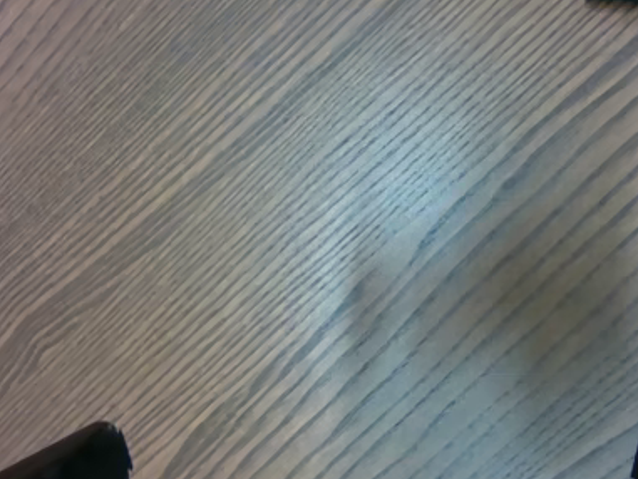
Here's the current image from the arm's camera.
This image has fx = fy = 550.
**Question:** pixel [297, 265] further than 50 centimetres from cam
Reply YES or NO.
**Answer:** NO.

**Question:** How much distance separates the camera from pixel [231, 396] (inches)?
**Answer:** 10.7

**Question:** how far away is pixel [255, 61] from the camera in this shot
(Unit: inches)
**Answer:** 10.4

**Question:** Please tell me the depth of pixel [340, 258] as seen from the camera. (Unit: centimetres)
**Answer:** 25.4

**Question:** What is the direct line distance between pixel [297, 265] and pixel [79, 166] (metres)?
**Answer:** 0.125

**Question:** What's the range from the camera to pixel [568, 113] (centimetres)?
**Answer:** 22.4

